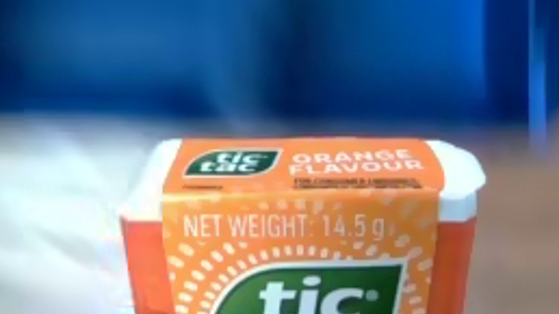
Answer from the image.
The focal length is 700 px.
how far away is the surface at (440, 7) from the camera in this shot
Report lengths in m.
0.284
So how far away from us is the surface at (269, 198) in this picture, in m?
0.072
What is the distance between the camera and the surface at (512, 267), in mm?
293
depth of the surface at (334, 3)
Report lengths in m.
0.280
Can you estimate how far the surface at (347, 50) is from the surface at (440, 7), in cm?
4.3
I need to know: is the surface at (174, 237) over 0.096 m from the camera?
no
